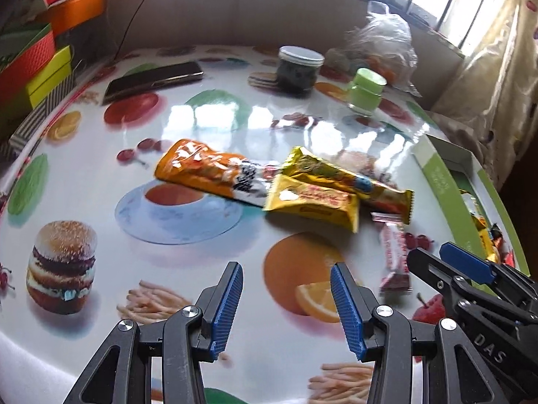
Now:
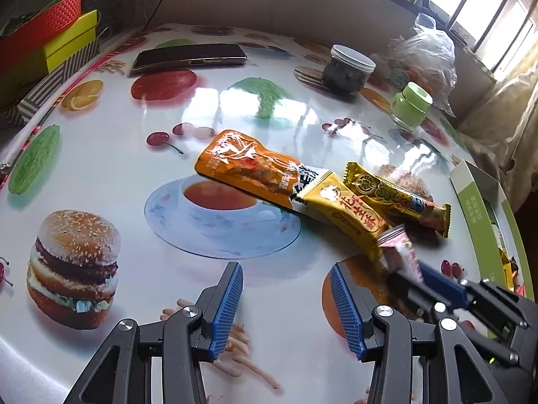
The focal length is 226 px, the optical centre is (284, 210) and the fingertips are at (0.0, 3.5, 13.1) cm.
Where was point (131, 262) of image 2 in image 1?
[105, 254]
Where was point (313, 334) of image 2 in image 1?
[263, 309]
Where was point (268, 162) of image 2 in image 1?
[213, 161]
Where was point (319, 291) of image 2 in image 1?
[261, 265]
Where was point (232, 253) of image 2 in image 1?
[182, 239]
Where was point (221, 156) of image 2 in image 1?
[174, 161]
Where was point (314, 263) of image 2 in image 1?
[256, 241]
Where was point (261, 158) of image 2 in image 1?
[206, 158]
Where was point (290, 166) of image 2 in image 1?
[231, 161]
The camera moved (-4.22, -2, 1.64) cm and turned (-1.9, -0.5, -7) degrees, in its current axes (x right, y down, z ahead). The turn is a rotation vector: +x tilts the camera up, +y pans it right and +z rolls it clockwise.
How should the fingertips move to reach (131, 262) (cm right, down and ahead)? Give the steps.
In image 1: (105, 254)
Lens distortion: too large to triangulate
Depth by eye ~ 11.5 cm
Right of the camera ~ -9.6 cm
Down from the camera ~ 3.2 cm
From the fingertips = (right, down, depth) - fingertips = (-9.6, 3.2, 11.5) - (0.0, 3.5, 13.1) = (-9.6, -0.3, -1.6) cm
If I closed now, would that point be between the fingertips? no
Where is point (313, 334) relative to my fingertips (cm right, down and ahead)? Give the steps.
In image 1: (263, 309)
Lens distortion: too large to triangulate
Depth by eye ~ 12.5 cm
Right of the camera ~ 1.8 cm
Down from the camera ~ 7.7 cm
From the fingertips = (right, down, depth) - fingertips = (1.8, 7.7, 12.5) - (0.0, 3.5, 13.1) = (1.8, 4.2, -0.6) cm
If I closed now, would that point be between the fingertips? no
